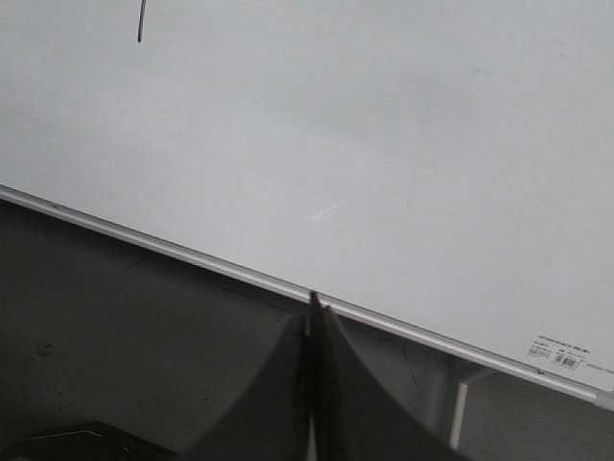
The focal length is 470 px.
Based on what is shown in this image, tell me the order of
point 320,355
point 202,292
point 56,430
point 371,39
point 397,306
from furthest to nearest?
point 202,292, point 56,430, point 397,306, point 371,39, point 320,355

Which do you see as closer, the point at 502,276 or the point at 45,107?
the point at 502,276

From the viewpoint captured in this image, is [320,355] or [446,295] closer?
[320,355]

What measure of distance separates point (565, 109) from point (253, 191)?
262 mm

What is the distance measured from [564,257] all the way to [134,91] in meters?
0.398

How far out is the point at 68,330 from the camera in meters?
1.147

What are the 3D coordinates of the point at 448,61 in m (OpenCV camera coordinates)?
(0.106, -0.115, 0.348)

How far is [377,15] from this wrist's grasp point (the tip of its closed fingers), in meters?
0.296

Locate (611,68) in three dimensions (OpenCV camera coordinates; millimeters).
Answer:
(208, -102, 322)

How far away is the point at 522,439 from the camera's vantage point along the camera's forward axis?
1053 mm

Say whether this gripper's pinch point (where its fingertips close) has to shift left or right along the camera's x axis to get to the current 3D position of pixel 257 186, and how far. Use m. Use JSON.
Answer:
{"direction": "left", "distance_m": 0.047}

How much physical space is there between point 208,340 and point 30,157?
2.455 feet

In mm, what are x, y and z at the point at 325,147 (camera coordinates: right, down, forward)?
(19, -62, 406)

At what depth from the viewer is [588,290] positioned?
15.83 inches

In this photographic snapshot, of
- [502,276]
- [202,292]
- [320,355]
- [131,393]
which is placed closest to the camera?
[320,355]

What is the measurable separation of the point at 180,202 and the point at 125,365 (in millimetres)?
795

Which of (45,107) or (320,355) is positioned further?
(45,107)

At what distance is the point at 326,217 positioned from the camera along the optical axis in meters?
0.438

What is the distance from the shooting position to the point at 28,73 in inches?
17.71

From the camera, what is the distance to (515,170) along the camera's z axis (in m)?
0.372

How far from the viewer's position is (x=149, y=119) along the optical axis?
0.439 meters

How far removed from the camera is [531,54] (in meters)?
0.332

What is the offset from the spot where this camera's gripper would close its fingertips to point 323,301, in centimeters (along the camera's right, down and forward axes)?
(1.7, 5.1, 36.7)

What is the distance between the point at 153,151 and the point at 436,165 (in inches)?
10.30

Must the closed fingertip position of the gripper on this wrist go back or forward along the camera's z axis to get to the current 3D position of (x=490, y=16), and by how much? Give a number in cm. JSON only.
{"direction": "forward", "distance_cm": 21.1}

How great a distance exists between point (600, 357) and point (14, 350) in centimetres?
118.6

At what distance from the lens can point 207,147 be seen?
1.432 feet
